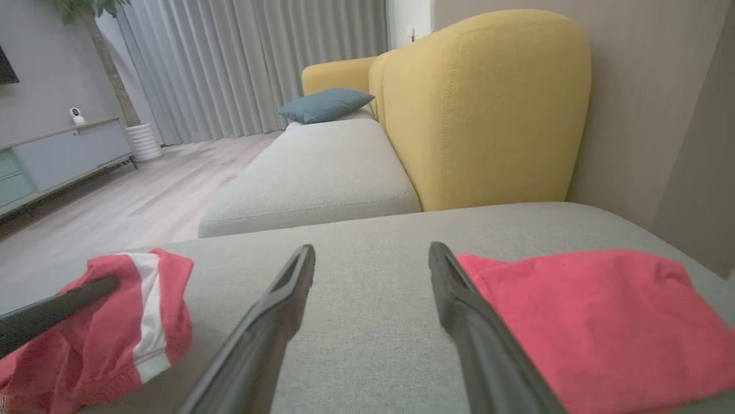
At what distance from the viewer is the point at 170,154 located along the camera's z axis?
123.11 inches

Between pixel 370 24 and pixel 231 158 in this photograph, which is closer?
pixel 231 158

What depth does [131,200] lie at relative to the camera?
191.7 centimetres

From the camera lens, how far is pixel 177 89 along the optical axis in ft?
11.045

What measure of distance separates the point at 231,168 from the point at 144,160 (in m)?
1.381

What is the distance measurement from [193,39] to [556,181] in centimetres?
405.0

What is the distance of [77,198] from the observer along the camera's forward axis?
2104 millimetres

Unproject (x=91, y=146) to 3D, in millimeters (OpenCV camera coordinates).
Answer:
(-2267, -687, 2222)

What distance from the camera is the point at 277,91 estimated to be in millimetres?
3452

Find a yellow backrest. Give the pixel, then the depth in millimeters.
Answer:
(482, 109), 517 millimeters

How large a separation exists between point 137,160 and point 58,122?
68.3cm

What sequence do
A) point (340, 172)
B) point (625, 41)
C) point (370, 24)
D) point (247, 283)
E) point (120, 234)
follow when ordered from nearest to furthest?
point (247, 283) < point (625, 41) < point (340, 172) < point (120, 234) < point (370, 24)

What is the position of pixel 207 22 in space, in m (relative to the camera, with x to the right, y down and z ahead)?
(-1.794, -2.318, 3.057)

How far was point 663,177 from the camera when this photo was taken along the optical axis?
42.5cm

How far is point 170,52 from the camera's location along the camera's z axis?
317.7 centimetres

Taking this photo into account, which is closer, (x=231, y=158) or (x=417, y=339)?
(x=417, y=339)

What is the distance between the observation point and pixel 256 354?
65mm

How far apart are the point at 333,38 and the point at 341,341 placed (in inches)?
147.93
